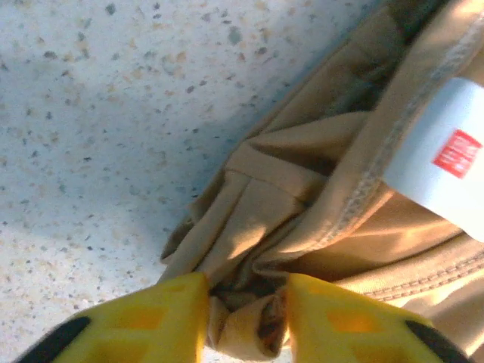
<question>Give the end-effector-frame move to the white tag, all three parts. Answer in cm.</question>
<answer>4.0 centimeters to the right, then 4.7 centimeters up, then 1.0 centimeters back</answer>
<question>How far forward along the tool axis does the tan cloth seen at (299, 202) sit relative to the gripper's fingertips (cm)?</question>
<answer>roughly 0.6 centimeters</answer>
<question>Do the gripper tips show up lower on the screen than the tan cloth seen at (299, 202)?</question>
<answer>yes</answer>
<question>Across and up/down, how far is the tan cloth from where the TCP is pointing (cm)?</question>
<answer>1.5 centimeters to the right, then 2.9 centimeters up</answer>
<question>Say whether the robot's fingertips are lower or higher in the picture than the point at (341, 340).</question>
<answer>higher</answer>
